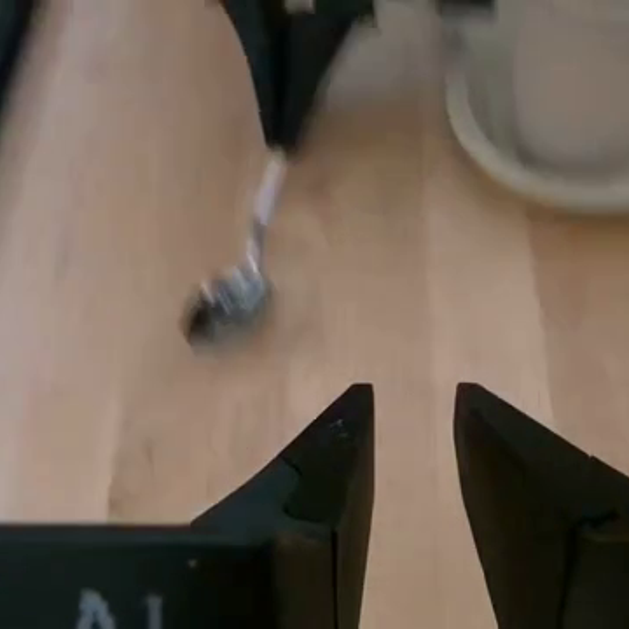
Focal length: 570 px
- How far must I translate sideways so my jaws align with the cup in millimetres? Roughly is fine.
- 68 mm to the right.
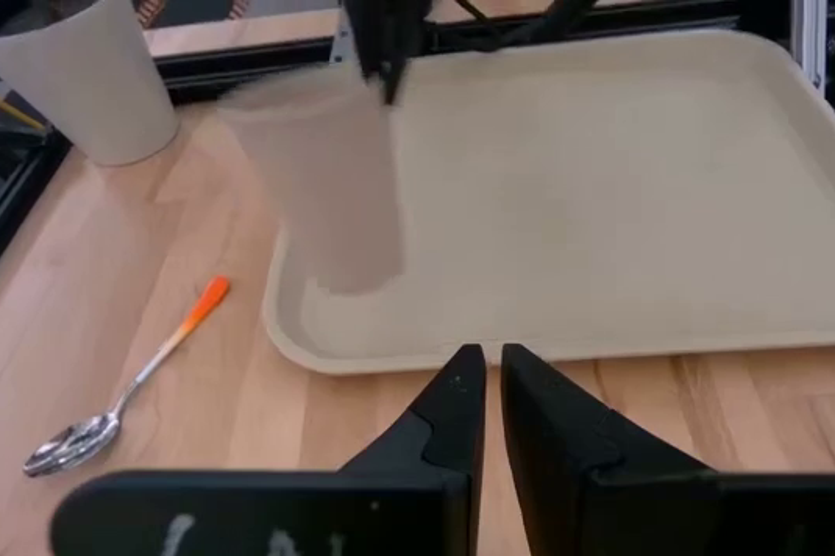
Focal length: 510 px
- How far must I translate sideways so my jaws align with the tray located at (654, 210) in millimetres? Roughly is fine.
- 151 mm to the right.
